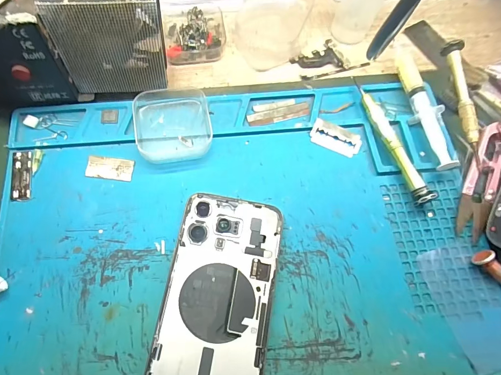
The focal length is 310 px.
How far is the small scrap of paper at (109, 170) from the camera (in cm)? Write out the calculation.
Endpoints: (86, 165), (133, 171)
Physical span ≈ 3.9 cm
Span in the image = √((133 − 86)² + (171 − 165)²) = 47 px
Depth = focal length × physical span / span in the image = 310 × 3.9 / 47 = 25.7 cm
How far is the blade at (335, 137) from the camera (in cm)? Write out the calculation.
Endpoints: (311, 129), (359, 149)
Physical span ≈ 4.5 cm
Span in the image = √((359 − 311)² + (149 − 129)²) = 52 px
Depth = focal length × physical span / span in the image = 310 × 4.5 / 52 = 26.8 cm
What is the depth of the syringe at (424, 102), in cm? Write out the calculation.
Endpoints: (404, 48), (438, 170)
Physical span ≈ 10.9 cm
Span in the image = √((438 − 404)² + (170 − 48)²) = 127 px
Depth = focal length × physical span / span in the image = 310 × 10.9 / 127 = 26.6 cm
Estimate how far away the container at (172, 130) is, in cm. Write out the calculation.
Endpoints: (133, 126), (212, 126)
Physical span ≈ 6.7 cm
Span in the image = 212 − 133 = 79 px
Depth = focal length × physical span / span in the image = 310 × 6.7 / 79 = 26.3 cm
